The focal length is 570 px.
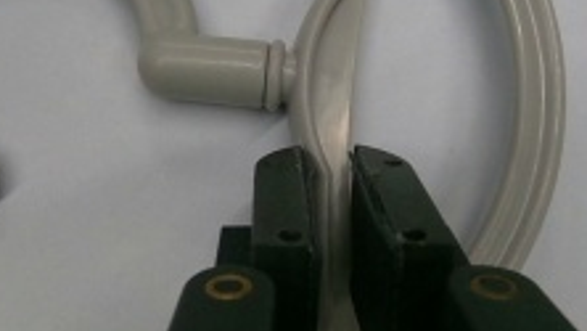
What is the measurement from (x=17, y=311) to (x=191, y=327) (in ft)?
0.197

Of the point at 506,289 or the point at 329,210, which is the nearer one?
the point at 506,289

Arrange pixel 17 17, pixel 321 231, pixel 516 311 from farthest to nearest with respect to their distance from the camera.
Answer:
1. pixel 17 17
2. pixel 321 231
3. pixel 516 311

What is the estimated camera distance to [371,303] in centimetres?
8.0

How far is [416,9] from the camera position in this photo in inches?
4.82

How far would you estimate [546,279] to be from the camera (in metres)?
0.112

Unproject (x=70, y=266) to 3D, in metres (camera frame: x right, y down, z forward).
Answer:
(-0.042, 0.019, 0.106)

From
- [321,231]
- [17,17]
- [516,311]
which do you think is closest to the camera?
[516,311]

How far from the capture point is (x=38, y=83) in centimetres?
11.2

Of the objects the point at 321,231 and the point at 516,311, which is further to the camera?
the point at 321,231

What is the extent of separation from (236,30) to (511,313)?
7.9 centimetres

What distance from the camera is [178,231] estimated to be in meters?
0.109

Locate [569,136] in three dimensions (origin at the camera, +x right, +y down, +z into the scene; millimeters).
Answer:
(57, -6, 121)

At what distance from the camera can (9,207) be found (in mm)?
106

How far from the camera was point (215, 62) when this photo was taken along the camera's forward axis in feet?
0.360

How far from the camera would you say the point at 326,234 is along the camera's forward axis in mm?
92

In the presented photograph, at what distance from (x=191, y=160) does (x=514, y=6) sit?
0.215 ft

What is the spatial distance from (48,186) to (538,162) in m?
0.090

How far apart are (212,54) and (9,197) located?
4.8cm

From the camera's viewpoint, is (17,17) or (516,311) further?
(17,17)

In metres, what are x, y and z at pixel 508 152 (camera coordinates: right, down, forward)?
(0.040, -0.002, 0.108)

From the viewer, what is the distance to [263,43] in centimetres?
10.2
